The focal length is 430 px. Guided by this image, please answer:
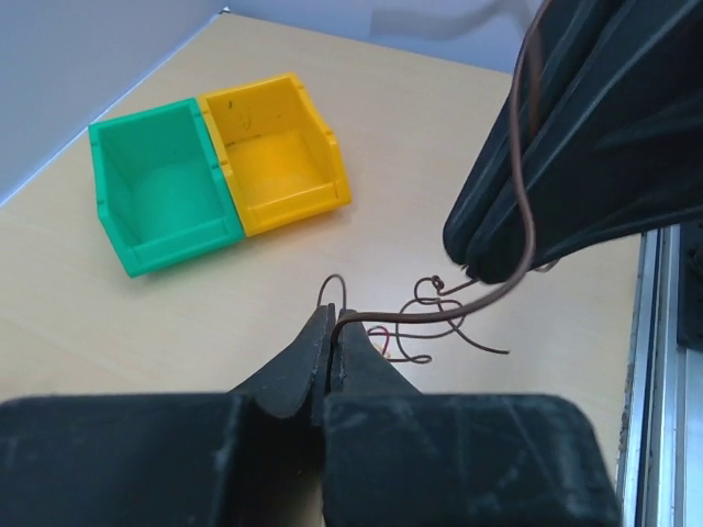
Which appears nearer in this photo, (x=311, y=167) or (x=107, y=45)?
(x=311, y=167)

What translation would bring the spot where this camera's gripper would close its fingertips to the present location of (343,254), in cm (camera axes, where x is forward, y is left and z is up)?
(31.4, 0.6, 3.3)

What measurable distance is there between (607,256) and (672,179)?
39.9cm

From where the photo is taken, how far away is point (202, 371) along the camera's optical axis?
39.5cm

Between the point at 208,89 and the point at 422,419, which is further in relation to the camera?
the point at 208,89

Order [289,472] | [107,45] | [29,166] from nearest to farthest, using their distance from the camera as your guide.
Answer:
1. [289,472]
2. [29,166]
3. [107,45]

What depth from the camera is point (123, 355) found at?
406 mm

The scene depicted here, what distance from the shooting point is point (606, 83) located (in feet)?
0.269

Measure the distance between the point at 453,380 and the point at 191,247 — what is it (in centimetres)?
28.4

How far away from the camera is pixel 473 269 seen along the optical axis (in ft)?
0.324

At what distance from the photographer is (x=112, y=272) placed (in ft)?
1.498

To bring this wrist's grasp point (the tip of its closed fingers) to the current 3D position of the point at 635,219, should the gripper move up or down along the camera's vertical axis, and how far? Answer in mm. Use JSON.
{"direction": "up", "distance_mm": 28}

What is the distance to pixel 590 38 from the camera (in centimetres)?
8.8

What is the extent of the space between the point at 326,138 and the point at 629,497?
0.415 meters

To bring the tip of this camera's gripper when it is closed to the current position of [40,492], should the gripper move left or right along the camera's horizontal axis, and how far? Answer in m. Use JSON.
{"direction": "left", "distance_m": 0.016}

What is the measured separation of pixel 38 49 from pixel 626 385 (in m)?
0.729

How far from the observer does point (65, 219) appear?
500mm

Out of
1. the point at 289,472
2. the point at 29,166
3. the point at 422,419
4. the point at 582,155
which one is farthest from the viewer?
the point at 29,166

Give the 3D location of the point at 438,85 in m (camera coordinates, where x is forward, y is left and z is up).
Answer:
(0.622, -0.122, 0.268)

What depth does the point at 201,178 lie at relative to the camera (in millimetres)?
522

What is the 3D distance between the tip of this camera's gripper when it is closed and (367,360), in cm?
5.5

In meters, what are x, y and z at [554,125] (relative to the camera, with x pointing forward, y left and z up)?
(0.088, -0.041, 0.030)

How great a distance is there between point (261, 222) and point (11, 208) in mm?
324

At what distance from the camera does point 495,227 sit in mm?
93

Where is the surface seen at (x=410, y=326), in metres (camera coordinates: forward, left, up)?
(0.415, -0.054, -0.055)

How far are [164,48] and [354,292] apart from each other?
0.533 meters
